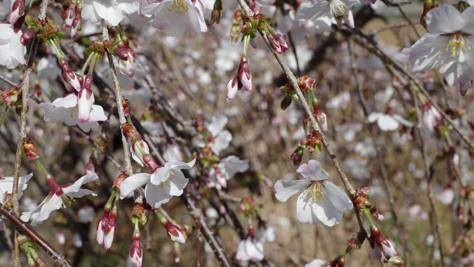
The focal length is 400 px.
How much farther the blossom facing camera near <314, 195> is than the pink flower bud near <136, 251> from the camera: 29 millimeters.
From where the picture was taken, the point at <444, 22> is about 130 millimeters away.
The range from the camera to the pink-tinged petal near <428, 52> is 144 millimeters.
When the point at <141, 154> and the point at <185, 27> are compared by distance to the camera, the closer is the point at <141, 154>.
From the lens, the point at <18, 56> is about 161 millimeters away.
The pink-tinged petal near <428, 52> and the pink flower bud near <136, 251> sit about 129 millimeters from each other.
